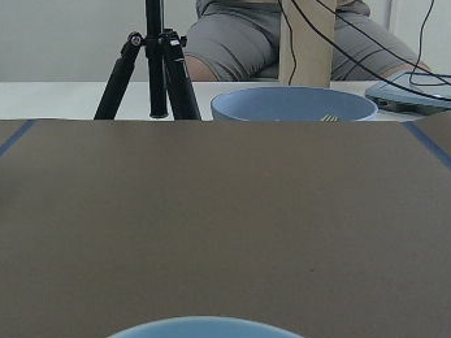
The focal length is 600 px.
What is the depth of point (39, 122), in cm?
66.4
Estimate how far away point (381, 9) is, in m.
2.399
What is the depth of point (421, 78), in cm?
116.1
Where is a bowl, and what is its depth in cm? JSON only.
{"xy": [286, 103], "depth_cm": 81.7}
